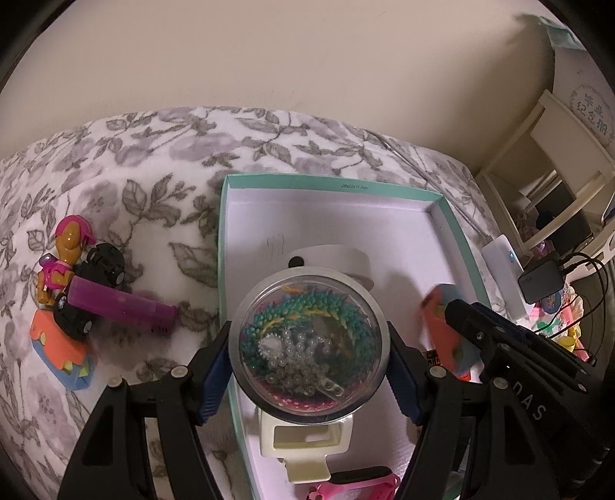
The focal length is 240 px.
The real-world distance between the point at <473, 253> and the point at <300, 371> is approximately 10.7 in.
Going straight from the point at <247, 288> to the point at <177, 303> covers 2.1 in.
The point at <177, 303> is at a depth of 5.7 in.
Seen from the camera, the point at <364, 115> lies at a depth of 12.1 in.
The camera sees the point at <344, 160> at a depth of 10.1 in.
Ranking the point at <383, 177> and the point at <247, 288> by depth, the farther comes out as the point at <383, 177>.
The point at <473, 253> is at a depth of 9.7 in.
